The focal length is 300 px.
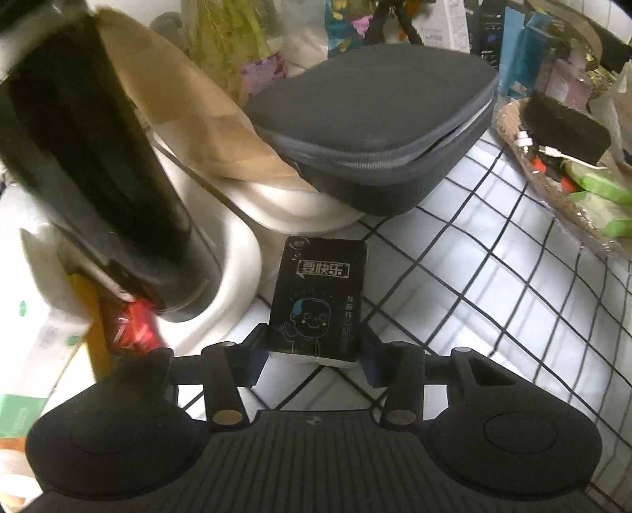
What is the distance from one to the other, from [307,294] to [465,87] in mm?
198

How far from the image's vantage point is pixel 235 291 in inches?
7.58

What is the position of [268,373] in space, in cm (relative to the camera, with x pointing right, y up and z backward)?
(-2.8, -6.9, -17.1)

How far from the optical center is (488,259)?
192 millimetres

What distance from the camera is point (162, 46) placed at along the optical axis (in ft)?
0.304

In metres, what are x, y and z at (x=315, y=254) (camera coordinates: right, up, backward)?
(0.001, 0.005, -0.167)

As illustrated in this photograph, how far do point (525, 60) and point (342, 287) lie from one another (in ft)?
1.348

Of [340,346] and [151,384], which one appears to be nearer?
[151,384]

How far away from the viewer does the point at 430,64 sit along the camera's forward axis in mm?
199

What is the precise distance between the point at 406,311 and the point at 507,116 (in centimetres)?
27.6

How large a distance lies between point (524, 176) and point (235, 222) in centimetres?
27.7

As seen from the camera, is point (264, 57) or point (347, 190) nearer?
point (347, 190)

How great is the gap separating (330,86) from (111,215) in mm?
177

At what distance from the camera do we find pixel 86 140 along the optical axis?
0.080 meters

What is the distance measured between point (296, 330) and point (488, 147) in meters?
0.269

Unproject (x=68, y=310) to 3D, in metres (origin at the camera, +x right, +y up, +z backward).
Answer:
(-0.144, -0.028, -0.125)

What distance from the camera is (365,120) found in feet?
0.541

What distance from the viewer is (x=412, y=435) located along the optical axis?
2.09 inches

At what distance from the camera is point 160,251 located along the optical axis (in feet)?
0.479

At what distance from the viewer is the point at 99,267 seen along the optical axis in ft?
0.430

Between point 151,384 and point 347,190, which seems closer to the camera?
point 151,384

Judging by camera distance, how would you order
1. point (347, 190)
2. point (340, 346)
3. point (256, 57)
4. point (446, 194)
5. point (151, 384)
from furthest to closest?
1. point (256, 57)
2. point (446, 194)
3. point (347, 190)
4. point (340, 346)
5. point (151, 384)

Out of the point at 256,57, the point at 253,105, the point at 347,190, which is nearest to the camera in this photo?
the point at 347,190
